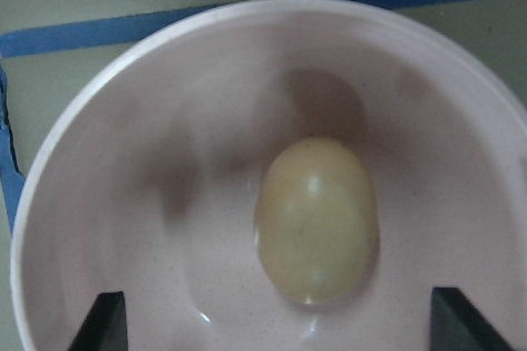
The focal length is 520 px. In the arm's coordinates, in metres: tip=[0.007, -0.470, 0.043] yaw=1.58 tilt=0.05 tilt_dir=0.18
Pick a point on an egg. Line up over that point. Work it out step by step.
Egg: pixel (318, 222)
Going straight down, the gripper lands at: (271, 282)
Offset right in the image ≈ 0.015 m
Offset up in the image ≈ 0.022 m
Image right, in the arm's axes = (cos(yaw), sin(yaw)) = (cos(1.58), sin(1.58)) = (-0.009, 1.000)
Image up, in the arm's axes = (-sin(yaw), cos(yaw)) = (-1.000, -0.009)
Move = offset right * image right + offset up * image up = 0.015 * (-0.009, 1.000) + 0.022 * (-1.000, -0.009) = (-0.022, 0.015) m
New position = tip + move = (0.007, -0.470) + (-0.022, 0.015) = (-0.015, -0.455) m
Distance to move = sqrt((-0.022)^2 + 0.015^2) = 0.027 m
Lined up already (within 0.02 m)? 0.027 >= 0.02, so no
